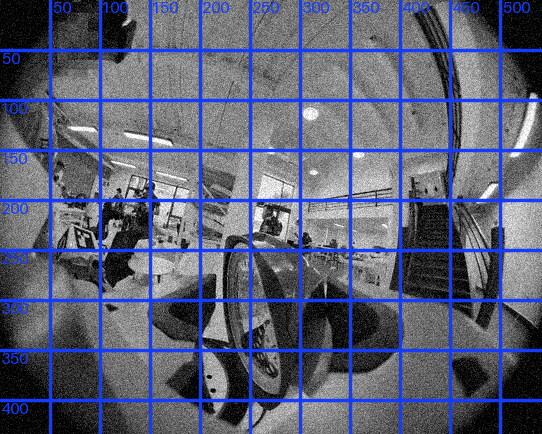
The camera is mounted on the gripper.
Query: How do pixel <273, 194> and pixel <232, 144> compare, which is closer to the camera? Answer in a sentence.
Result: That's pixel <232, 144>.
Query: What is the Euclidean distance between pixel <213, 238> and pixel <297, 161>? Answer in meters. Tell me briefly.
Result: 6.40 m
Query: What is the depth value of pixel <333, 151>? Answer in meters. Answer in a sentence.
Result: It's about 6.34 m away.
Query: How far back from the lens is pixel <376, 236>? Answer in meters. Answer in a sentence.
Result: The camera is 5.50 m from pixel <376, 236>.
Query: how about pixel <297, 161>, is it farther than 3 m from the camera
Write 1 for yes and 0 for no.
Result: 1
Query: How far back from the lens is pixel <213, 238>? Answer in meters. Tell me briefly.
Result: About 1.43 m.
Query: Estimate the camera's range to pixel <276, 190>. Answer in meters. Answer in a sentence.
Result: It's roughly 7.88 m from the lens.
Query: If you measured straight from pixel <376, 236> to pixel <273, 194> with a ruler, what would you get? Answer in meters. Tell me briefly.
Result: Close to 6.24 m.
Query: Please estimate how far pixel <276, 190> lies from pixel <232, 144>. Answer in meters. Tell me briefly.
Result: Around 5.50 m.
